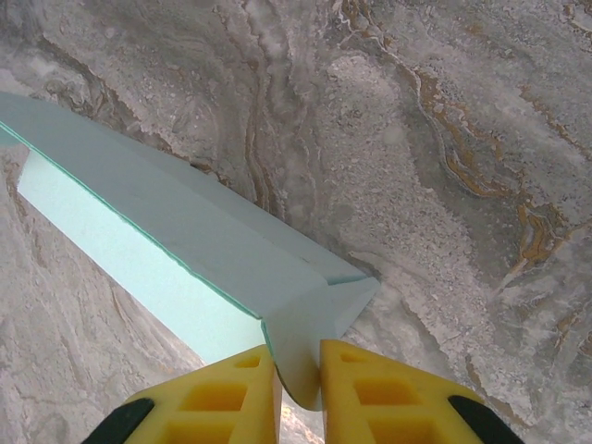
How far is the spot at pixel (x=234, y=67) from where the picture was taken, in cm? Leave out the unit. 25.9
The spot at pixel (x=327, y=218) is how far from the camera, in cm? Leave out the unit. 21.9
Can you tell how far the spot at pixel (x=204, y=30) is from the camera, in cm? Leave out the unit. 27.3
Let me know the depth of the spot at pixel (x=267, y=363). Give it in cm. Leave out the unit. 7.8
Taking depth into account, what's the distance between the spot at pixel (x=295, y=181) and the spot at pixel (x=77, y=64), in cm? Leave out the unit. 24.2
